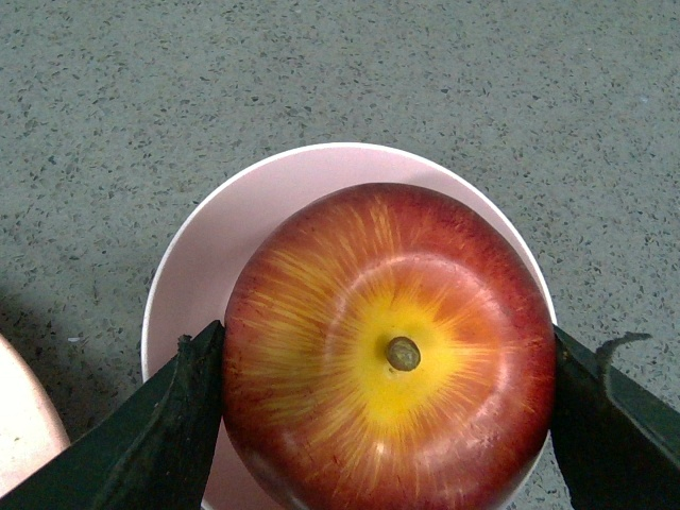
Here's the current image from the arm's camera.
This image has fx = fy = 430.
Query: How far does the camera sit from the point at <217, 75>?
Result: It's 195 millimetres away.
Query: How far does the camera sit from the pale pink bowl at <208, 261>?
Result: It's 128 millimetres away.
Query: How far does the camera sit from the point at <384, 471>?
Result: It's 74 millimetres away.
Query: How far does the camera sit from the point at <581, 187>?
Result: It's 202 millimetres away.
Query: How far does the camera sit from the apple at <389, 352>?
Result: It's 80 millimetres away.
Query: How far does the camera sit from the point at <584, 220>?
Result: It's 196 millimetres away.
